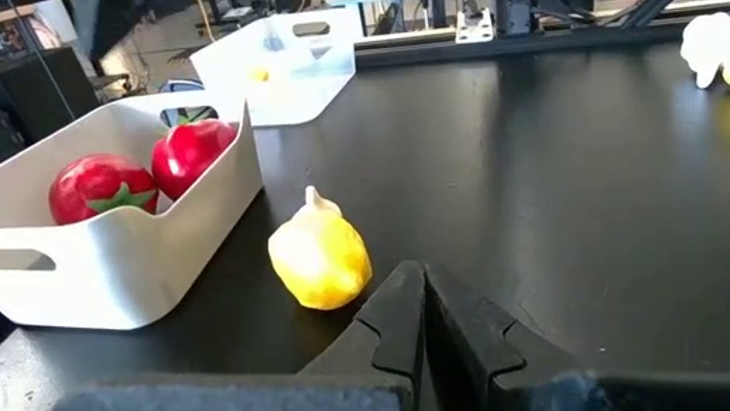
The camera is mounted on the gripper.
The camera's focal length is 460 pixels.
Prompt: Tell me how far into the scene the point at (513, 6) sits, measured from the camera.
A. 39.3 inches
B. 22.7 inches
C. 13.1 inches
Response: B. 22.7 inches

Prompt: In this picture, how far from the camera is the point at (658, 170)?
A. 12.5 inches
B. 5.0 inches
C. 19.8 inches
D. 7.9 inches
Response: A. 12.5 inches

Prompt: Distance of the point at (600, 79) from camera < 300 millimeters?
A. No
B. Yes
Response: A. No

